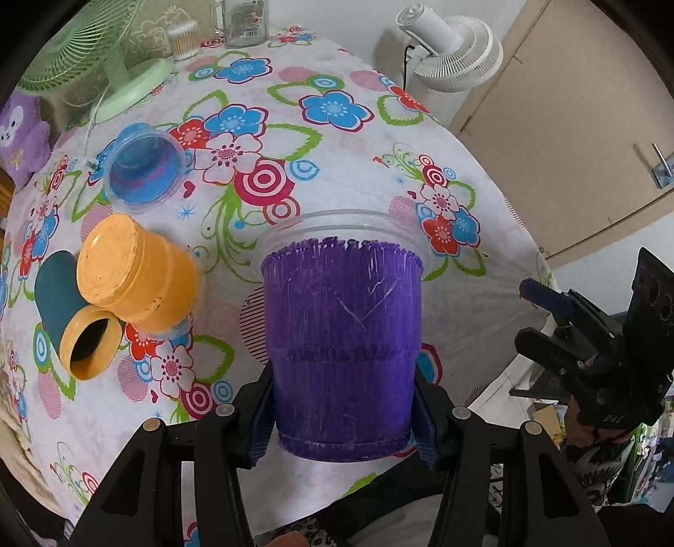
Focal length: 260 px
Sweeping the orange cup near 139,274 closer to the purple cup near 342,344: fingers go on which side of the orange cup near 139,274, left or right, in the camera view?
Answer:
left
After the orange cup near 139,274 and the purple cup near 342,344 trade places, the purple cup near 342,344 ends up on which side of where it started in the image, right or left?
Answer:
left
